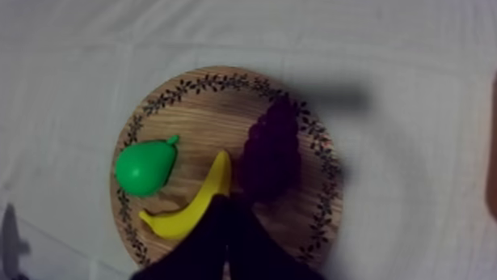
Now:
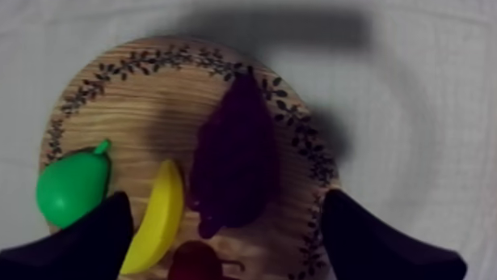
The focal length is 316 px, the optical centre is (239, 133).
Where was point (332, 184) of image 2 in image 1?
[336, 178]
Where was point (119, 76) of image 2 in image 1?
[194, 90]
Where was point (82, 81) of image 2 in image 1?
[165, 90]
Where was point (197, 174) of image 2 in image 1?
[245, 156]
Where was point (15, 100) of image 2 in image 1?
[100, 99]
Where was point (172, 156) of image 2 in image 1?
[225, 150]
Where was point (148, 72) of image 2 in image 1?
[216, 90]
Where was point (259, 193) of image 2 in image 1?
[285, 173]
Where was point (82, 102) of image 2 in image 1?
[162, 105]
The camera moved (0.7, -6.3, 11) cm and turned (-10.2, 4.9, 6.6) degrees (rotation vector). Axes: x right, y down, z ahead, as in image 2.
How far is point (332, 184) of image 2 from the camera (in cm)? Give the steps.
Match in image 1: (336, 178)
Lens distortion: small
Corrected for the turn = (336, 178) rotated by (10.2, -4.9, -6.6) degrees = (308, 112)
Disparity in y = 112 - 184 = -72 px
Pixels from centre = 112 - 133 = -21 px
Depth = (focal length × move down - pixels from centre × move ahead) / disparity = (316 × (-6.3) - (-21) × 11) / (-72) = (-1990.8 - (-231)) / (-72) = -1759.8 / (-72) = 24.4 cm
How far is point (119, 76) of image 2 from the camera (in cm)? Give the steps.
Match in image 1: (194, 90)
Lens distortion: too large to triangulate
Estimated depth ≈ 26.4 cm
